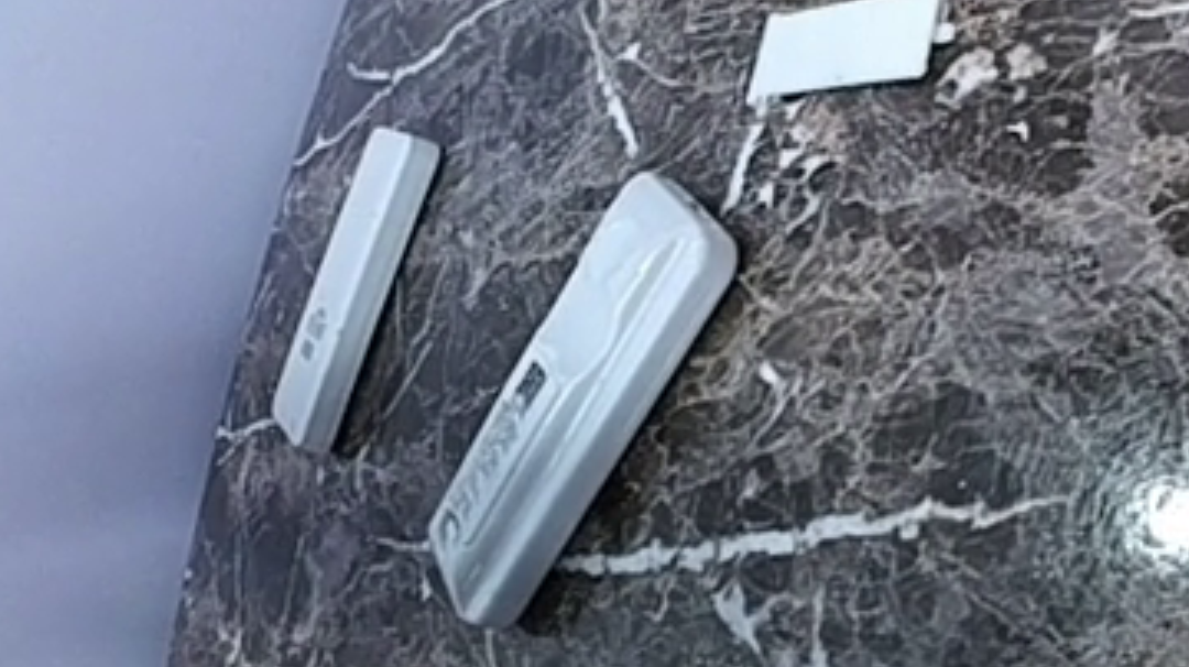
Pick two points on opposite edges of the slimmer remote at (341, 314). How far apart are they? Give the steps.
Actual span ≈ 13.5 cm
Edge pixels: (293, 443), (408, 137)
Apparent span = sqrt((408 - 293)^2 + (443 - 137)^2) = 327 px
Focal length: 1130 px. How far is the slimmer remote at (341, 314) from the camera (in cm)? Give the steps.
Depth = focal length * actual span / apparent span = 1130 * 13.5 / 327 = 46.7 cm
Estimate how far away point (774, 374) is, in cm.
26.1
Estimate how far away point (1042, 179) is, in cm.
21.1
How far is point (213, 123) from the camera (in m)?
0.627
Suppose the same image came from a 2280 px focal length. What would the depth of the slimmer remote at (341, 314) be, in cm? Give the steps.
Depth = focal length * actual span / apparent span = 2280 * 13.5 / 327 = 94.1 cm
